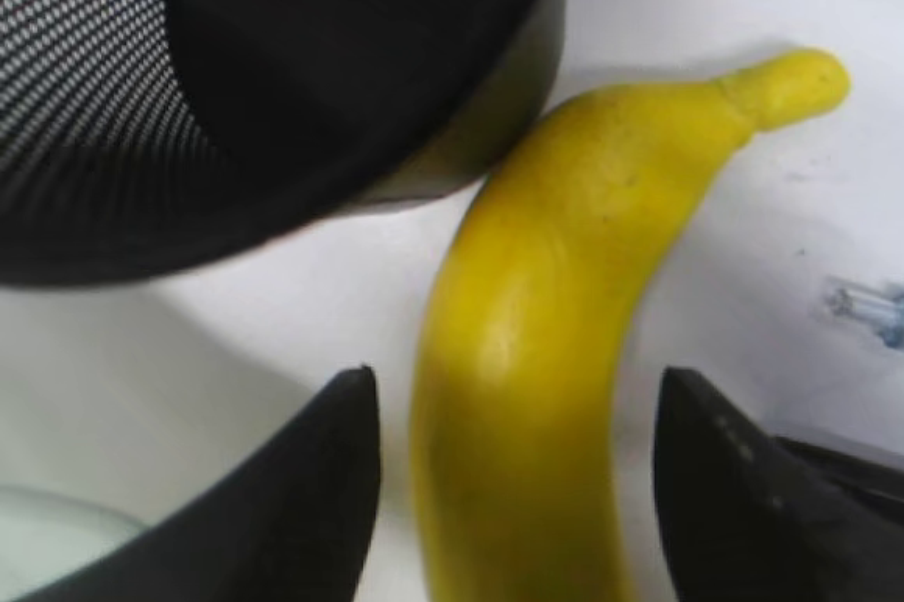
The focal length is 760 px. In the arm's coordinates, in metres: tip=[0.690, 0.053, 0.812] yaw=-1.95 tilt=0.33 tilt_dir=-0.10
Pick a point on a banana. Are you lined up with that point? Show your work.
Banana: pixel (547, 309)
Going straight down, the gripper lands at: (516, 442)
Offset right in the picture ~ 0.005 m
Offset up in the picture ~ 0.020 m
Picture right, in the arm's axes = (cos(yaw), sin(yaw)) = (cos(-1.95), sin(-1.95)) = (-0.370, -0.929)
Picture up, in the arm's axes = (-sin(yaw), cos(yaw)) = (0.929, -0.370)
Move = offset right * picture right + offset up * picture up = 0.005 * (-0.370, -0.929) + 0.020 * (0.929, -0.370) = (0.017, -0.012) m
Goal = tip + move = (0.690, 0.053) + (0.017, -0.012) = (0.707, 0.041) m
Distance to move = sqrt(0.017**2 + (-0.012)**2) = 0.021 m
Lined up (within 0.02 m)? 0.021 >= 0.02, so no
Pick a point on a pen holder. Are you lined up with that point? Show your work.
Pen holder: pixel (236, 42)
Going straight down, the gripper lands at: (516, 442)
Offset right in the picture ~ -0.058 m
Offset up in the picture ~ 0.066 m
Picture right, in the arm's axes = (cos(yaw), sin(yaw)) = (cos(-1.95), sin(-1.95)) = (-0.370, -0.929)
Picture up, in the arm's axes = (-sin(yaw), cos(yaw)) = (0.929, -0.370)
Move = offset right * picture right + offset up * picture up = -0.058 * (-0.370, -0.929) + 0.066 * (0.929, -0.370) = (0.083, 0.029) m
Goal = tip + move = (0.690, 0.053) + (0.083, 0.029) = (0.773, 0.082) m
Distance to move = sqrt(0.083**2 + 0.029**2) = 0.088 m
Lined up (within 0.02 m)? 0.088 >= 0.02, so no
